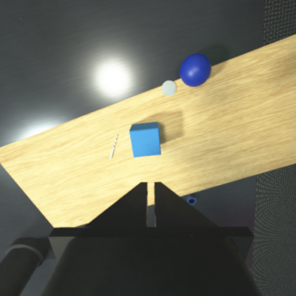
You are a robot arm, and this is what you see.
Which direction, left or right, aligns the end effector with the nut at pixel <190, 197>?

right

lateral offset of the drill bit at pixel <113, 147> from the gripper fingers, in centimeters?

left by 6.8 cm

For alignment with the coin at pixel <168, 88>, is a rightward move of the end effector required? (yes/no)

yes

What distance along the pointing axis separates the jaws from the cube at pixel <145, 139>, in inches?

approximately 4.7 in

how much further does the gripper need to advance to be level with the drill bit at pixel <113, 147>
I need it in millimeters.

approximately 161 mm

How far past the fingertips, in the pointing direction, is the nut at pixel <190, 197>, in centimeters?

approximately 15.6 cm

